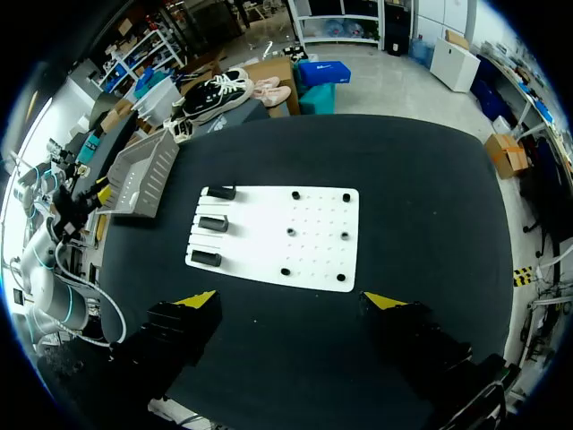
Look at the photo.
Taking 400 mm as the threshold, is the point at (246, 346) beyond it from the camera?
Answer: No
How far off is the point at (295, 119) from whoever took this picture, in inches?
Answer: 14.6 in
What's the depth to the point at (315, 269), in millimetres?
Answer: 266 mm
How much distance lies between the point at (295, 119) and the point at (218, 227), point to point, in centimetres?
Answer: 28.0 cm
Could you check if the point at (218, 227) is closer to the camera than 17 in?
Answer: Yes
